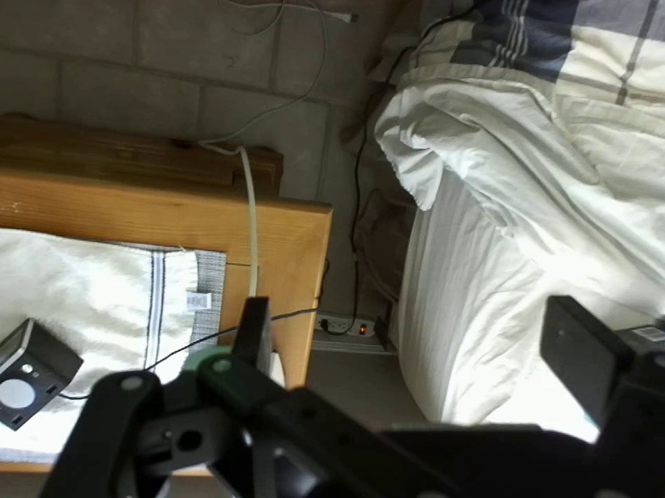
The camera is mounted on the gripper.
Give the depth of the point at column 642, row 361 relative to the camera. About 0.120m from the camera.
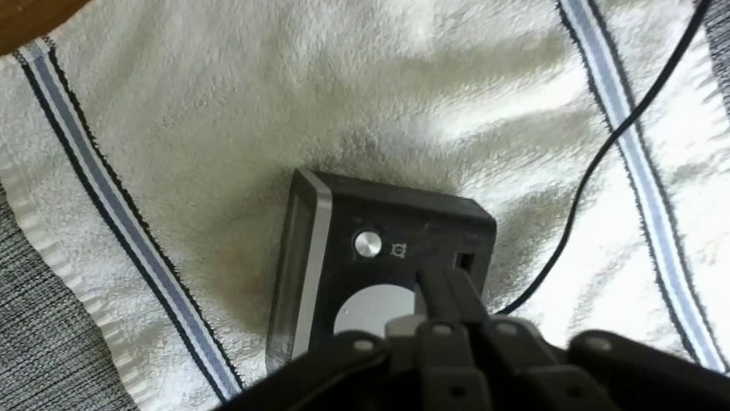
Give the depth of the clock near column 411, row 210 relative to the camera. About 0.210m from the camera.
